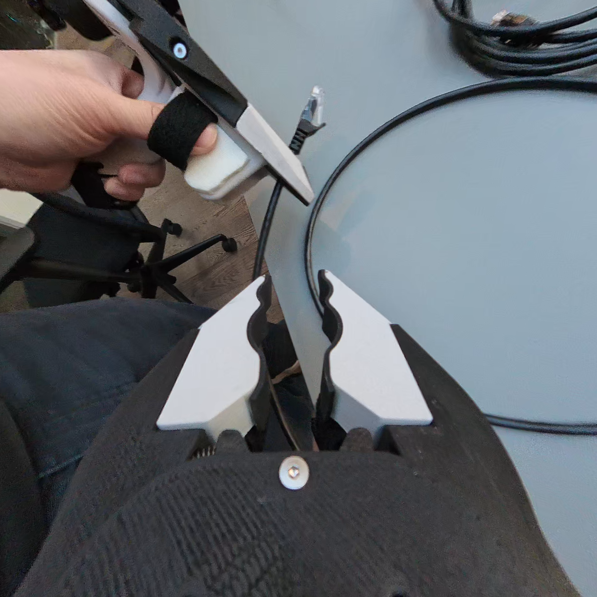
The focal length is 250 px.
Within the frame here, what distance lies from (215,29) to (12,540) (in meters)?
0.52

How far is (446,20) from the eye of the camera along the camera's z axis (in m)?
0.21

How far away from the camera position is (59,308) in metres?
0.23

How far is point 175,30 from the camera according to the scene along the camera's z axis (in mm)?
117

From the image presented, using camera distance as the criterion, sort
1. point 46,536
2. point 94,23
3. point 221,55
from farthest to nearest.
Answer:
1. point 221,55
2. point 94,23
3. point 46,536

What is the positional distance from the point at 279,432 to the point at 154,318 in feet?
0.60

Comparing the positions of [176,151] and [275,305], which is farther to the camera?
[275,305]

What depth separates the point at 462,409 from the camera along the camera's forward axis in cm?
6.6

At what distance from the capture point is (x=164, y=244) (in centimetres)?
115.3

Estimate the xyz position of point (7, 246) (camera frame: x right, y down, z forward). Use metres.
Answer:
(-0.626, -0.113, 0.540)

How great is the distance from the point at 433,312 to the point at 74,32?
423.7cm

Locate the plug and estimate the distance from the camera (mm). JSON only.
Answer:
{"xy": [315, 103], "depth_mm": 154}

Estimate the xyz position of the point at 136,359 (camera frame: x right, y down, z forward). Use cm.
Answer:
(-14.0, 5.3, 21.7)

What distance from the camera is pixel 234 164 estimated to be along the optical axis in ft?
0.51

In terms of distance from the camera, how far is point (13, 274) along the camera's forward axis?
0.53 m

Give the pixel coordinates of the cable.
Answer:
[268, 226]

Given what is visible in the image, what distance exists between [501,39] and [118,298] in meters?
0.41

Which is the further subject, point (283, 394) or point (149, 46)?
point (283, 394)

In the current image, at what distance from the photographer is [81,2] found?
0.14m
